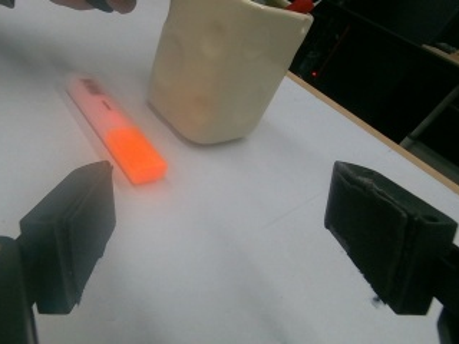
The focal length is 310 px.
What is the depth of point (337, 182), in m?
0.09
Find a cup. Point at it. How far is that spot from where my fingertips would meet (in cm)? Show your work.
Where the fingertips would meet: pixel (220, 189), depth ~ 11.2 cm
Cup: pixel (223, 65), depth ~ 19.8 cm
Ahead = object depth - fingertip depth = 19.8 - 11.2 = 8.6 cm
Right of the fingertips ~ 0.8 cm
Down from the fingertips ~ -7.4 cm
Total distance = sqrt(ahead**2 + right**2 + down**2) = sqrt(8.6**2 + 0.8**2 + (-7.4)**2) = 11.4 cm
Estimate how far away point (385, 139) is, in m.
0.46
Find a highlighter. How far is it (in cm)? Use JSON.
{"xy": [121, 141], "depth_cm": 19.6}
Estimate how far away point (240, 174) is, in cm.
23.8
